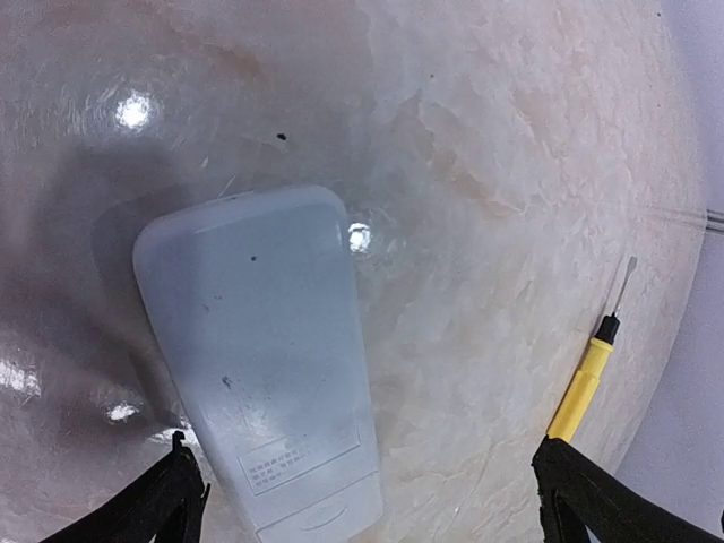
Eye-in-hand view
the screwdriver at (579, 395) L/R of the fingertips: Right.
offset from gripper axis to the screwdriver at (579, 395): Right: 5.9 inches, then down: 3.8 inches.
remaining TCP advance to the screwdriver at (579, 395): 4.6 inches.
